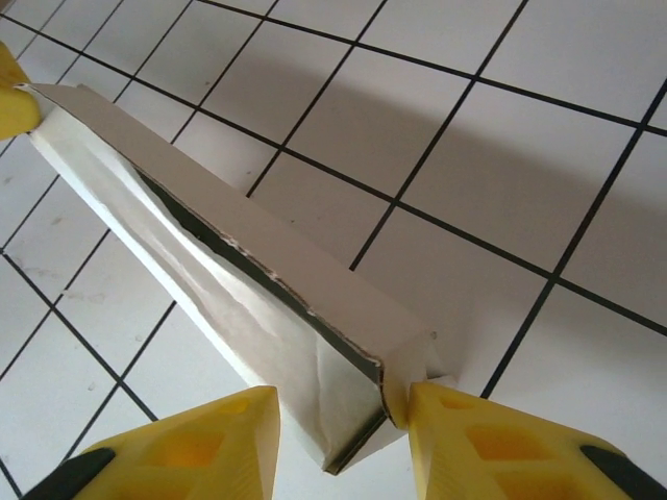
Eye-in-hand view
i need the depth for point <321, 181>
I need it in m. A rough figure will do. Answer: 0.28
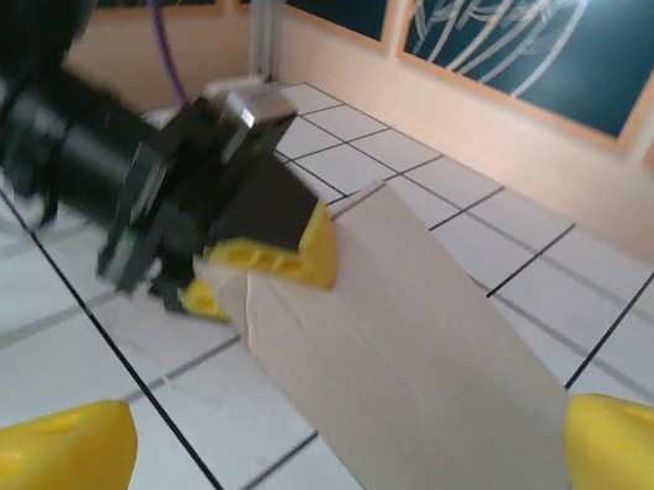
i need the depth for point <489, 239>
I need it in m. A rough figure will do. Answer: 0.53
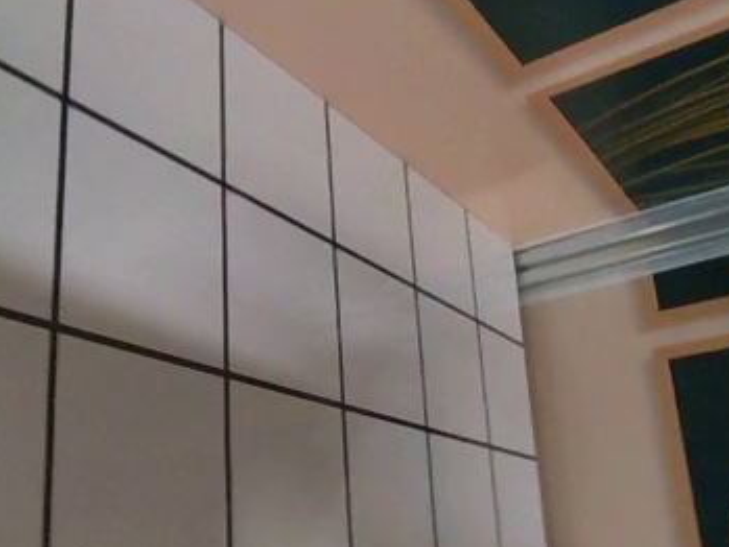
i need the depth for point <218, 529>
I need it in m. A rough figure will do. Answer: 0.35
